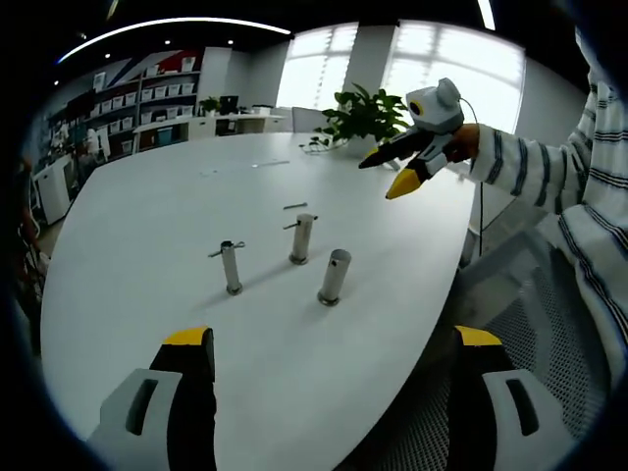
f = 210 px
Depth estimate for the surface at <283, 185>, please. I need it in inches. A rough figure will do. approximately 19 in
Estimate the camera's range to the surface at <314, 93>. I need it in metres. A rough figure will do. approximately 2.93 m
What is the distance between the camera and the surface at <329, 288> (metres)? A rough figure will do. approximately 0.22 m
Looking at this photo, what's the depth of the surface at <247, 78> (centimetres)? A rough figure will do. approximately 383 cm
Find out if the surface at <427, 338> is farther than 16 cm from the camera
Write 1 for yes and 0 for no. 1
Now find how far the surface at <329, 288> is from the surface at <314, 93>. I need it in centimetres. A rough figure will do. approximately 374 cm
